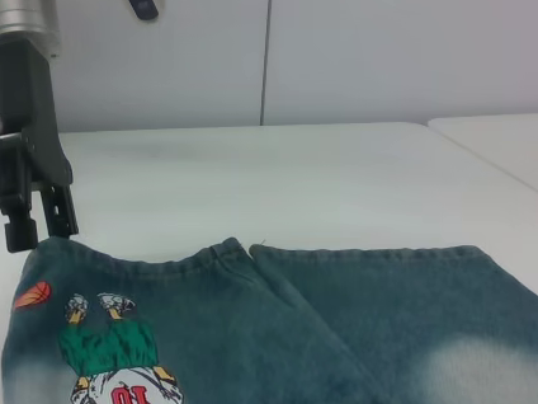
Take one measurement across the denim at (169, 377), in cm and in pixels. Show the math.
Real size: about 20.9 cm
Edges: (3, 377), (371, 377)
Size in the image = 371 - 3 = 368 px
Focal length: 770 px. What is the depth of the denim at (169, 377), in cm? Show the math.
Depth = focal length * real size / size in the image = 770 * 20.9 / 368 = 43.7 cm
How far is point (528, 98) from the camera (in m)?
0.936
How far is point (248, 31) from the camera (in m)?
0.838
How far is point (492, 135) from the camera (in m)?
0.865
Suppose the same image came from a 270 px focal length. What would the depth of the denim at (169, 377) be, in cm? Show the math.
Depth = focal length * real size / size in the image = 270 * 20.9 / 368 = 15.3 cm
